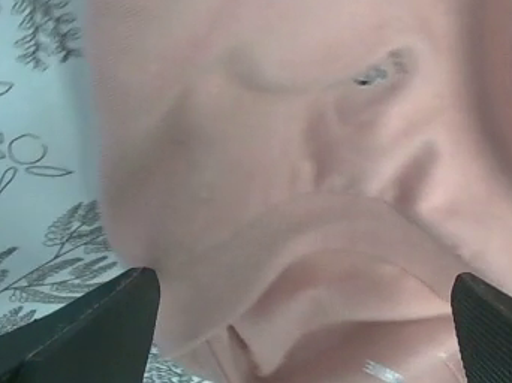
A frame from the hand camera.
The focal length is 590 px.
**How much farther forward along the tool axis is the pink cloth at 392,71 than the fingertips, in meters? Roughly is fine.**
approx. 0.04 m

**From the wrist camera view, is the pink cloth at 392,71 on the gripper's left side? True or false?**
false

